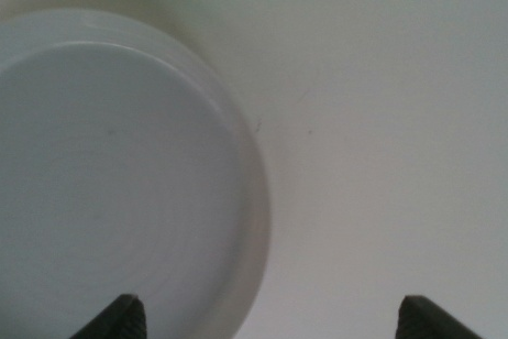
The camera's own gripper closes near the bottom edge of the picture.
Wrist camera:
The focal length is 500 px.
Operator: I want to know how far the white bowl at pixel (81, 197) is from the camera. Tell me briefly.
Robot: Estimated at 24.4 centimetres.
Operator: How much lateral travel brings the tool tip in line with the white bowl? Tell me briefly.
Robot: From here, 8.7 centimetres to the left.
